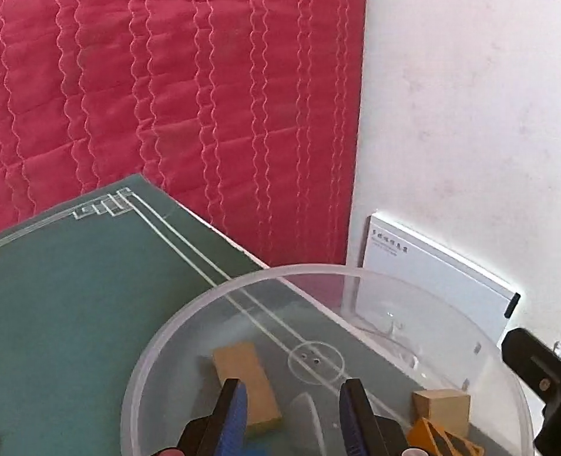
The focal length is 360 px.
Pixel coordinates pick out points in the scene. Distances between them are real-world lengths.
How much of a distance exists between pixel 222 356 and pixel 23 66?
41.8 cm

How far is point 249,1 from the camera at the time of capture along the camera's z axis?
0.495 m

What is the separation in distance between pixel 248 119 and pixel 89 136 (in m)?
0.260

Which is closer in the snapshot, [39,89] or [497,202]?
[39,89]

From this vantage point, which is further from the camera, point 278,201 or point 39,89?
point 278,201

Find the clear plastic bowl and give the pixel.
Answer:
(499, 445)

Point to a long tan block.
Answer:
(245, 378)

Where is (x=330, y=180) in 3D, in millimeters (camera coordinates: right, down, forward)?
(107, -106, 785)

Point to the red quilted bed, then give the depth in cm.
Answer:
(58, 57), 35.7 cm

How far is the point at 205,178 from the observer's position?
0.575 metres

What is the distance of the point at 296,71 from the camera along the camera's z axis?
24.00 inches

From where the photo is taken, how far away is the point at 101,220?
0.383m

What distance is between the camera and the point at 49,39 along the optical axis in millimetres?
338

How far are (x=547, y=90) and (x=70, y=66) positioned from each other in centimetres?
71.2

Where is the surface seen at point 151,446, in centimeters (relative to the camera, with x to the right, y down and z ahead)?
(-6.3, 10.0, 14.1)

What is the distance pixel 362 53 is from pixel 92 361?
0.739 m

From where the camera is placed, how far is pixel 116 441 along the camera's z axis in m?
0.165

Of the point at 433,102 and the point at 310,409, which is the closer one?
the point at 310,409

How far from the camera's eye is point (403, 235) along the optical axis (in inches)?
31.39

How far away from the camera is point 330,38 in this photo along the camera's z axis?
0.625m
